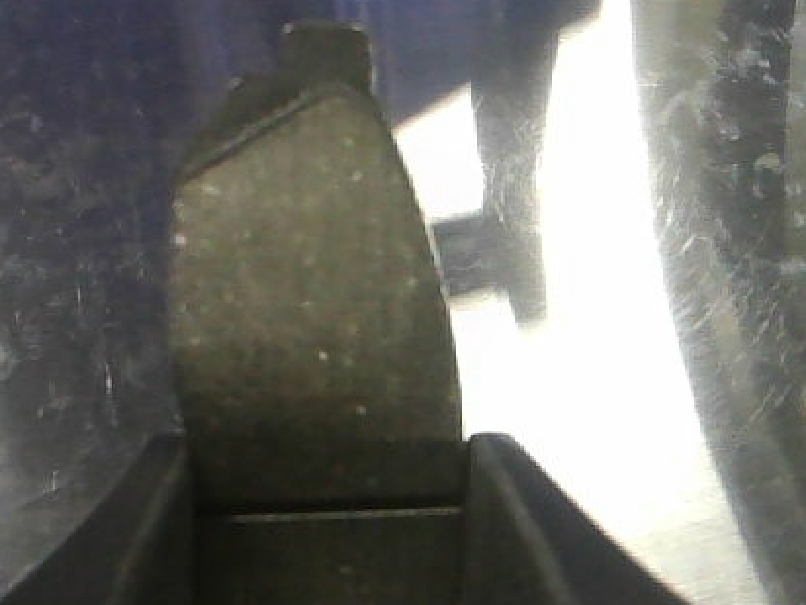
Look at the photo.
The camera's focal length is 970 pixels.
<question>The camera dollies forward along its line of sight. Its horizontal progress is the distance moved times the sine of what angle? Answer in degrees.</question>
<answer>30</answer>
